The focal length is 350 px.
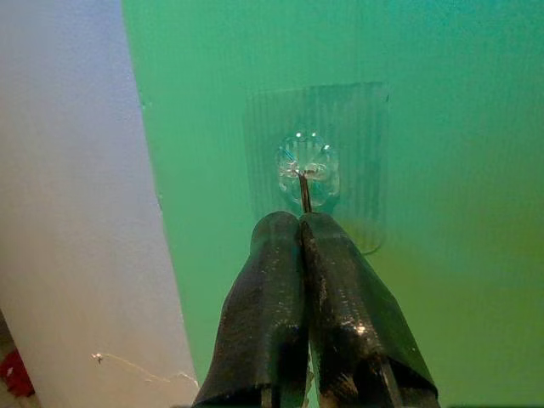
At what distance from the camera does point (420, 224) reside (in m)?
0.107

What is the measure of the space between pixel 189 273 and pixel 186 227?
0.111ft

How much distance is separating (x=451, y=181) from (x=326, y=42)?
55 mm

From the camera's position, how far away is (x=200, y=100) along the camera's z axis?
0.464 feet

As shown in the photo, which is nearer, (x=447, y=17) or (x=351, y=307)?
(x=351, y=307)

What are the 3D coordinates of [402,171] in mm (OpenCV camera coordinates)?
(39, -9, 104)

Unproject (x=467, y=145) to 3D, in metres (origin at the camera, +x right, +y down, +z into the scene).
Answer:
(0.053, -0.015, 0.093)

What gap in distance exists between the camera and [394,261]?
11.5cm

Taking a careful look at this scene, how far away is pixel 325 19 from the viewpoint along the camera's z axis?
0.102m

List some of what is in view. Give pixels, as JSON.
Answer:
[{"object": "clear adhesive hook", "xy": [306, 166]}]

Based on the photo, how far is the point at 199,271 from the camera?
0.633ft

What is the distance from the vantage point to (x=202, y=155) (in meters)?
0.153

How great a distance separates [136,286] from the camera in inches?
10.15

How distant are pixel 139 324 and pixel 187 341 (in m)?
0.062

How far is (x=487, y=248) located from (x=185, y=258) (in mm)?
151

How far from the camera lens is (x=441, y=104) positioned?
93 mm

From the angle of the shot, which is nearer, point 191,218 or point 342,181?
point 342,181

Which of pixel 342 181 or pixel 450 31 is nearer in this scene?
pixel 450 31
